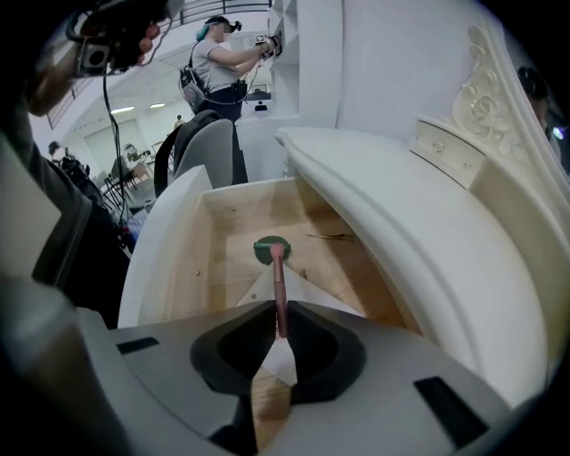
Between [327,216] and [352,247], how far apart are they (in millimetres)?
80

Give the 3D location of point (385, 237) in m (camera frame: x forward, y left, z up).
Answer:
(0.063, -0.057, -0.001)

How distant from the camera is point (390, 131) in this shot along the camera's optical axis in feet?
1.203

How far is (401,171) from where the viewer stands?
113 millimetres

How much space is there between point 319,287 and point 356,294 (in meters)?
0.055

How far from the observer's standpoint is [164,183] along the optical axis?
41.3 centimetres

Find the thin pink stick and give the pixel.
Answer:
(279, 276)

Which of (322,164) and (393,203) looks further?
(322,164)

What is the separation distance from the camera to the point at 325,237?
228 millimetres

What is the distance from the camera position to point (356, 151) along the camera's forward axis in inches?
5.77

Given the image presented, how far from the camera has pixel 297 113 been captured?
0.685m

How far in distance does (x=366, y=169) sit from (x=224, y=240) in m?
0.225

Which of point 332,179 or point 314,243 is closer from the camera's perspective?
point 332,179

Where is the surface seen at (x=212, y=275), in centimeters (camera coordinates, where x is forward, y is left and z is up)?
(18.2, 10.3, -6.1)

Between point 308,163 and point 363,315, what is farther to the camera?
point 363,315

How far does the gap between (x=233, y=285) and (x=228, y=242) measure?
0.254 ft

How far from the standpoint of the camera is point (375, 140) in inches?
9.42

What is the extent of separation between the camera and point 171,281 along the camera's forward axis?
96mm
